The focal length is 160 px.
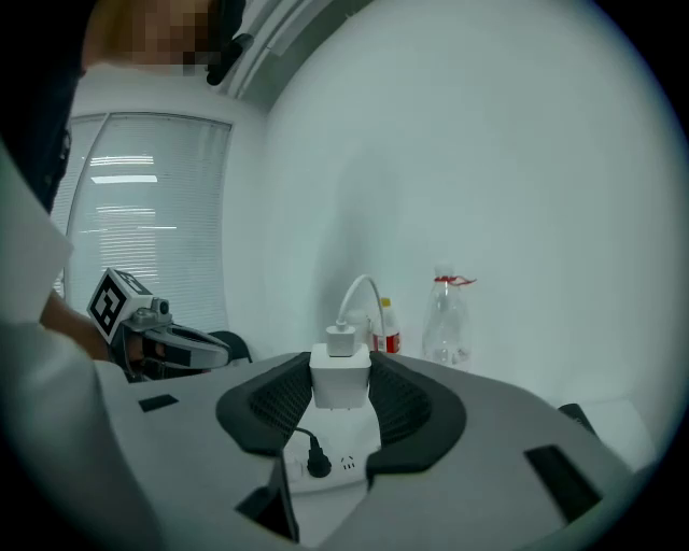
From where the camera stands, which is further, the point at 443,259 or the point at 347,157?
the point at 347,157

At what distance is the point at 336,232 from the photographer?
1.697 ft

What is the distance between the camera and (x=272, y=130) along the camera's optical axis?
2.968 ft

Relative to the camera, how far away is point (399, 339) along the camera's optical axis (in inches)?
13.97

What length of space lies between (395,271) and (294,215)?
20.86 inches

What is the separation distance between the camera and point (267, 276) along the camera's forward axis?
94.8 cm

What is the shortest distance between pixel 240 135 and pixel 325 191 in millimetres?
1194

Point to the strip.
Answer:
[345,465]

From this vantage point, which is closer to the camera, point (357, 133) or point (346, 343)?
point (346, 343)

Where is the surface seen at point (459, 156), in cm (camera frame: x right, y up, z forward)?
(23.5, 24.0, 25.1)

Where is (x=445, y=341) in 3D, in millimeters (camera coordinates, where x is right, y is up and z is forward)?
(182, -125, 255)

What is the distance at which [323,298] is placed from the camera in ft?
1.918

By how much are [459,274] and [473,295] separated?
4.8 centimetres

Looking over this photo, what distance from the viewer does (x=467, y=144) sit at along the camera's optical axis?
23.3 centimetres

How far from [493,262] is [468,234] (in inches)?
2.78

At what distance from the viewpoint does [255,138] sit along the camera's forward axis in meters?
1.027

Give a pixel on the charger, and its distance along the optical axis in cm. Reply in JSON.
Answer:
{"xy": [339, 383], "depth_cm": 9.9}

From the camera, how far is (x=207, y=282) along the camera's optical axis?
0.839m

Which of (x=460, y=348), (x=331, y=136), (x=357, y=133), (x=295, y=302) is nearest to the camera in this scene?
(x=460, y=348)
